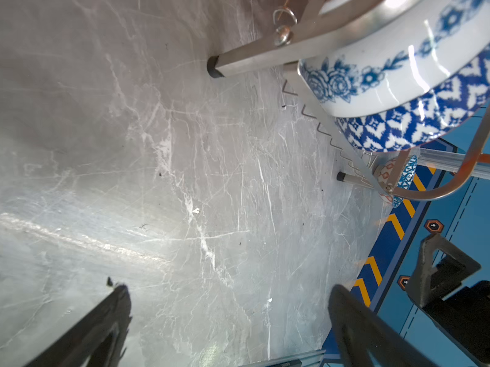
In the wrist view, the vertical jog that puts the tool tip in line with the blue-white floral bowl at (413,124) is 5.4 centimeters up.
The side-to-side move that centers the gripper on the blue-white floral bowl at (413,124) is 13.7 centimeters to the right.
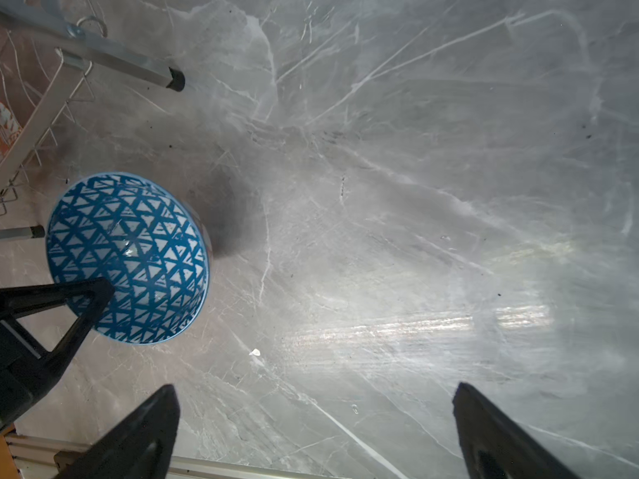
In the wrist view, the vertical jog that puts the tool tip in line with the dish rack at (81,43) is 11.3 centimeters up.
The side-to-side move that centers the gripper on the round blue-and-white triangle bowl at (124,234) is 15.1 centimeters to the left.
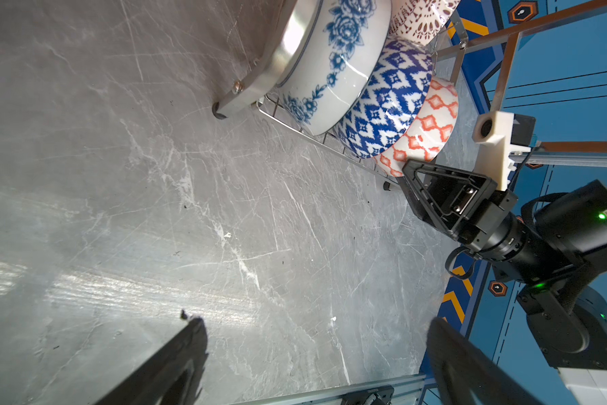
In the wrist view, the vertical jog that puts the tool tip in line with the blue floral bowl at (385,109) is 6.5 centimeters up.
The side-to-side move that centers the gripper on the blue floral bowl at (385,109) is 5.9 centimeters to the right.
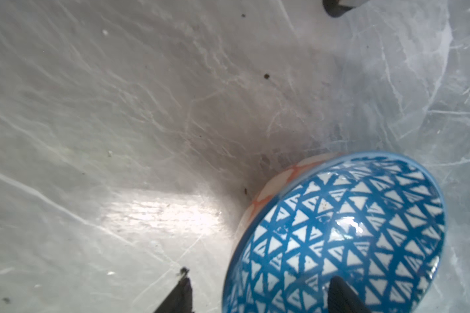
The side-to-side move that centers the gripper on the blue-white diamond bowl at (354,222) is 6.1 centimeters to the right.
